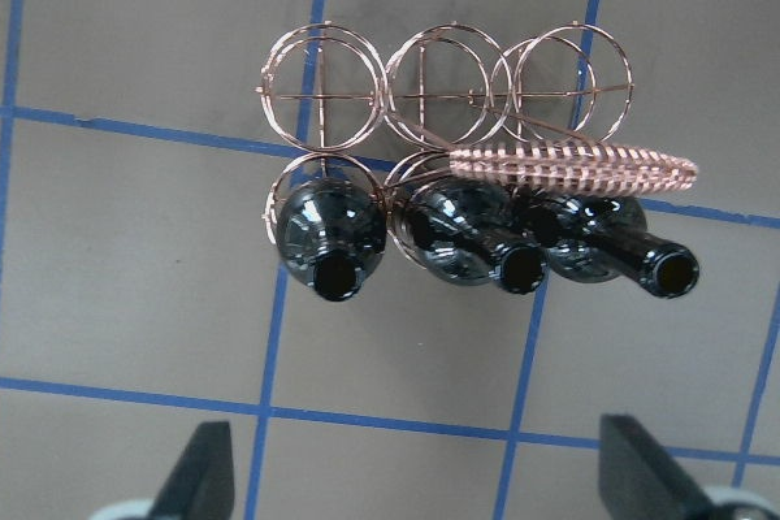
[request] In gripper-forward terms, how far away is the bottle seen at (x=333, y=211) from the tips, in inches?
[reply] 8.0 in forward.
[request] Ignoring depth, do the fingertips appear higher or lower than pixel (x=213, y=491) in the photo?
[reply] The fingertips are higher in the photo.
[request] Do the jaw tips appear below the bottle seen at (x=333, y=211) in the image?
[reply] Yes.
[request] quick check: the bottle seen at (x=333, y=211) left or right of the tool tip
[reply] Left, as far as I can tell.
